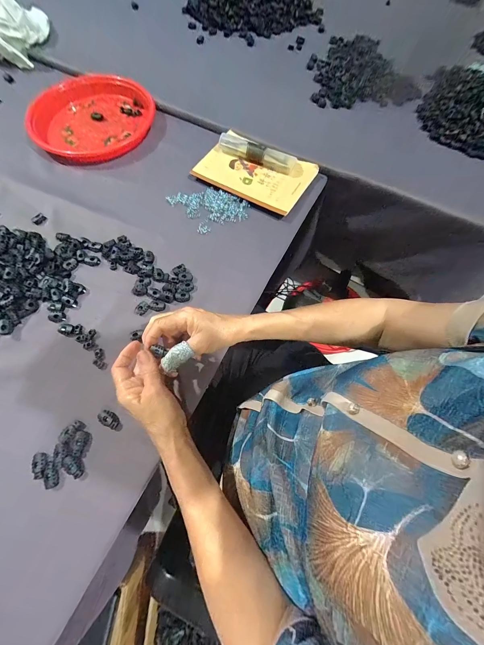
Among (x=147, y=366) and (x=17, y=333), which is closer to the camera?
(x=147, y=366)

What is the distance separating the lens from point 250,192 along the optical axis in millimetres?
480

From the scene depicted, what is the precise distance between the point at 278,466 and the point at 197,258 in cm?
36.9

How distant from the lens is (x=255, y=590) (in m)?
0.25

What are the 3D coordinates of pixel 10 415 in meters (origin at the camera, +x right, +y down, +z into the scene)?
(-0.314, 0.126, 0.343)

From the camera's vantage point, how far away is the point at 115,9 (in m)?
0.92

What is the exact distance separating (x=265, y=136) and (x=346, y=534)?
1.31 metres

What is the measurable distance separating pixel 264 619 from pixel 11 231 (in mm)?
648

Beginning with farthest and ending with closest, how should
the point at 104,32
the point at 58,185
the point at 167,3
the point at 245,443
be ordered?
the point at 104,32 > the point at 167,3 > the point at 58,185 > the point at 245,443

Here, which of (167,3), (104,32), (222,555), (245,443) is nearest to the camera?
(222,555)

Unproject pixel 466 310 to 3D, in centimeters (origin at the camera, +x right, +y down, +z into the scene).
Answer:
(23.8, -1.3, 26.9)

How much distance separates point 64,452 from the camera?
31.9 centimetres

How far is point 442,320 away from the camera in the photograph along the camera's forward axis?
0.991 feet

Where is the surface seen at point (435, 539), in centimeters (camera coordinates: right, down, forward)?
(10.8, 12.1, 14.2)

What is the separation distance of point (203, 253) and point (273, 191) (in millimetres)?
177

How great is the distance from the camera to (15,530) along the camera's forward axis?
0.965 feet

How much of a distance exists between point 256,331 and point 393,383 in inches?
6.73

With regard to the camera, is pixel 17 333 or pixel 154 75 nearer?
pixel 17 333

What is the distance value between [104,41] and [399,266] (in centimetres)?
144.4

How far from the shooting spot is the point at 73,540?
0.957ft

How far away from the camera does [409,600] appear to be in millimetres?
131

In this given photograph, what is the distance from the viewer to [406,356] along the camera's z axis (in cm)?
24.6

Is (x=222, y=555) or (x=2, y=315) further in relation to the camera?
(x=2, y=315)
